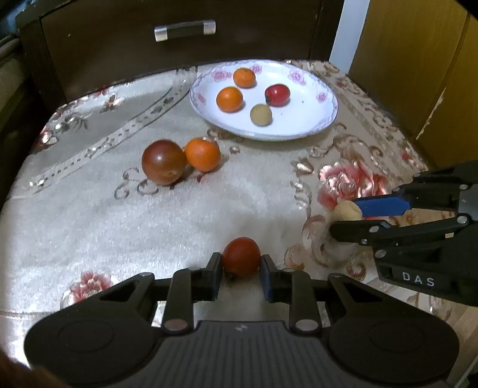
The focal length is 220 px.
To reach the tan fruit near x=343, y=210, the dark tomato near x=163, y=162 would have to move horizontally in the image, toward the right.
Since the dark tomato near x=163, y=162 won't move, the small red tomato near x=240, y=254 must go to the left in the image to meet it.
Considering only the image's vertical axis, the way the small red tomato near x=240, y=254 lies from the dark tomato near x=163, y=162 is down.
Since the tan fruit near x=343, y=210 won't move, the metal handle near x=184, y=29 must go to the right in the image to meet it.
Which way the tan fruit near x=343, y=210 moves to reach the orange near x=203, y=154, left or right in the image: left.
